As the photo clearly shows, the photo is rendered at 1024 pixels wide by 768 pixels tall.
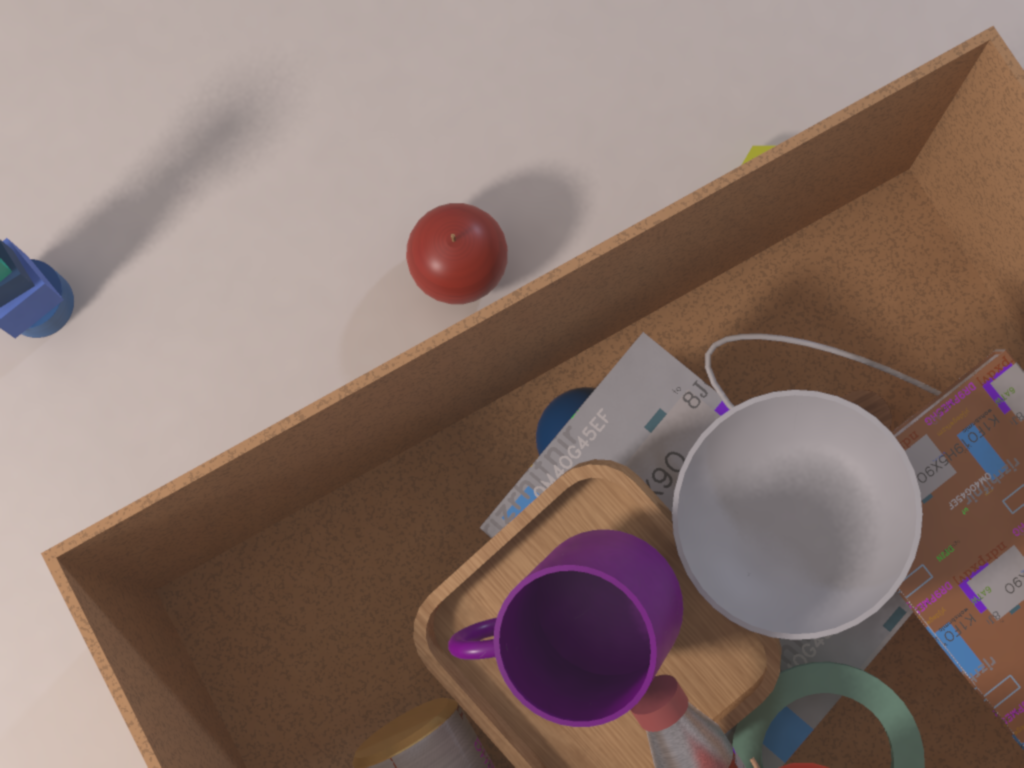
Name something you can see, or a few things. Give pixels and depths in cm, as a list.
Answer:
- bowl [797,514]: 93.2 cm

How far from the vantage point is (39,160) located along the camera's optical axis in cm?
114.9

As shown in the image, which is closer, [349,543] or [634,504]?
[634,504]

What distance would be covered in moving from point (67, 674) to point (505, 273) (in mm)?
397

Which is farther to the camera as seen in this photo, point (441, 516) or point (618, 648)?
point (441, 516)

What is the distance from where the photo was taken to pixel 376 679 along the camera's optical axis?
3.493 feet

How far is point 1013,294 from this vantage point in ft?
3.510

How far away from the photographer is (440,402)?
101.7 cm

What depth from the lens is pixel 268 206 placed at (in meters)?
1.137

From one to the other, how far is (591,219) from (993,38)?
0.314m

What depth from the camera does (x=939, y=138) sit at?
3.444 feet

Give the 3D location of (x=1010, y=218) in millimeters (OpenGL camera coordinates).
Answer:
(310, 103, -1012)

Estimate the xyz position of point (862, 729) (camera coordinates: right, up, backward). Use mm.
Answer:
(226, -223, -1048)

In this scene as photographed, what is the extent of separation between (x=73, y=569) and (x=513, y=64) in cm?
48.4

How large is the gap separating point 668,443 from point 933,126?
0.879 feet

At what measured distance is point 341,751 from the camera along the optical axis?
105.6 cm

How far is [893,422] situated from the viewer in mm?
1088

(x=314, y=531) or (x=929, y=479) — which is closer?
(x=929, y=479)
